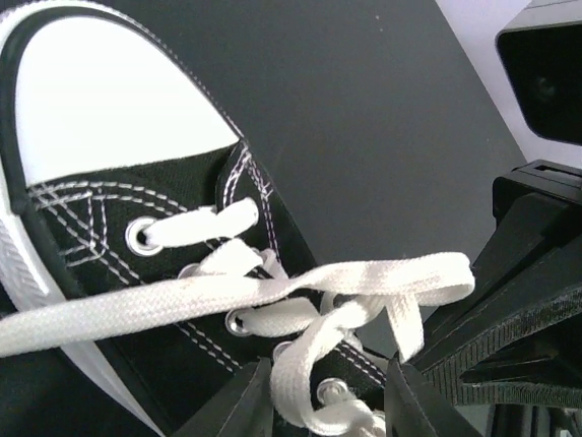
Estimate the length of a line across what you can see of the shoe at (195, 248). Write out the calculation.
Real size ≈ 9.0 cm
Opposite edges: (118, 402), (248, 144)
Size in pixels = √((248 − 118)² + (402 − 144)²) = 289 px
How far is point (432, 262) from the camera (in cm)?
10.8
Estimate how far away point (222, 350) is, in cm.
10.8
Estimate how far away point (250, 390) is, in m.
0.07
